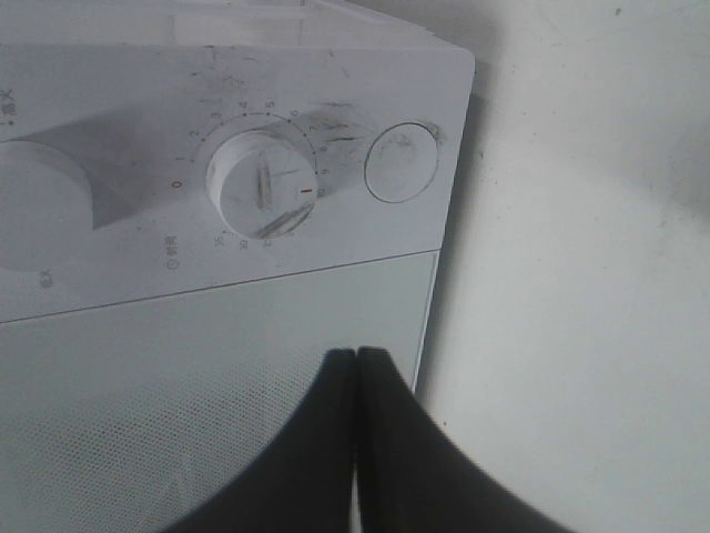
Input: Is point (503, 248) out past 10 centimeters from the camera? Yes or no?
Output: Yes.
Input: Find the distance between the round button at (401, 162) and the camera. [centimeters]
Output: 23.2 centimeters.
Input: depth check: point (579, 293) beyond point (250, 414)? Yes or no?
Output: No.
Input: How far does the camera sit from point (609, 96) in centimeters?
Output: 19.3 centimeters.
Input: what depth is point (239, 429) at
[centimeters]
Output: 26.5 centimeters.
